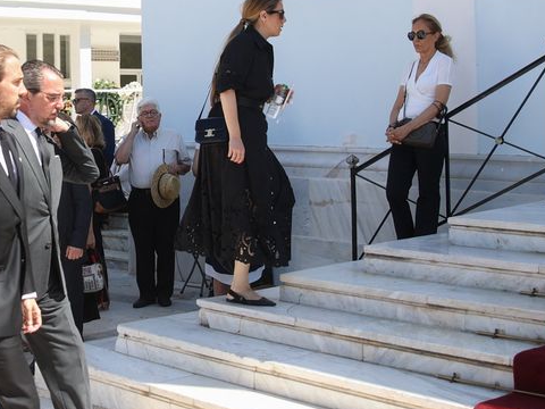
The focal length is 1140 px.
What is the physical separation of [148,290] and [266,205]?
360cm

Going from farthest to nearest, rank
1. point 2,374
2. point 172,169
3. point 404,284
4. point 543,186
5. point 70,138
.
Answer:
point 172,169
point 543,186
point 404,284
point 70,138
point 2,374

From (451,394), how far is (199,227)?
2.74 metres

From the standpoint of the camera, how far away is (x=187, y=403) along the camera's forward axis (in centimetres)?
632

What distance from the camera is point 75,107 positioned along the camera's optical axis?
10562mm

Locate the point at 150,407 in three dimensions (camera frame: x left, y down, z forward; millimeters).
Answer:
(699, 1161, 6566)

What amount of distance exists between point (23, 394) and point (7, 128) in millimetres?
1092

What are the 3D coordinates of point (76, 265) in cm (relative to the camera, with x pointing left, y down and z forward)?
(133, 41, 780)

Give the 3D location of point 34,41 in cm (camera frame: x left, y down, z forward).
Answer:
(532, -365, 2566)

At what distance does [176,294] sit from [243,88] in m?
4.39

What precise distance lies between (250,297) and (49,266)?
2598 mm

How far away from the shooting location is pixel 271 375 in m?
6.33

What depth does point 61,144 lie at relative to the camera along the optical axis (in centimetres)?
581

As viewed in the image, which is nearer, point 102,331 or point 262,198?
point 262,198

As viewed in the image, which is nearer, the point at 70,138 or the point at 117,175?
the point at 70,138

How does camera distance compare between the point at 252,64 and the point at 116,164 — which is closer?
the point at 252,64

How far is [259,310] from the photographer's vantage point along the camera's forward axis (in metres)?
7.14

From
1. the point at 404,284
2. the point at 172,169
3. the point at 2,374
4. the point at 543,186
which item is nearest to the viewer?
the point at 2,374

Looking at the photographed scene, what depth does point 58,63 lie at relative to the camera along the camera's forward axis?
26.1 metres

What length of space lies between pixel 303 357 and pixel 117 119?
1724cm

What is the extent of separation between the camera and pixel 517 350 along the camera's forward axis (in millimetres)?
5748

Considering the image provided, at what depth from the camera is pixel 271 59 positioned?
709 cm

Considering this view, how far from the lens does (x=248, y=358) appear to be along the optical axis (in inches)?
256
